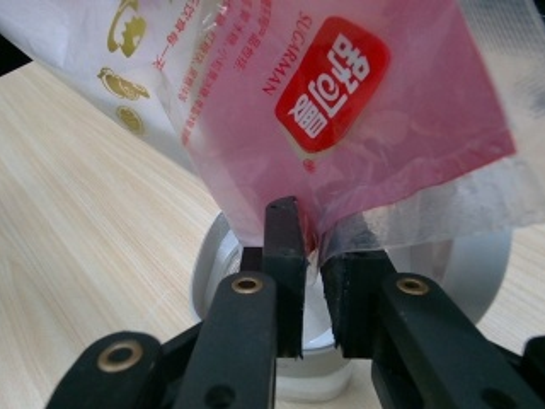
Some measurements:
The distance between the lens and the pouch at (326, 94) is 3.0 inches.
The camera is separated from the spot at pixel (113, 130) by 15.6 inches.
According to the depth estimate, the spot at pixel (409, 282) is 2.9 inches from the camera.
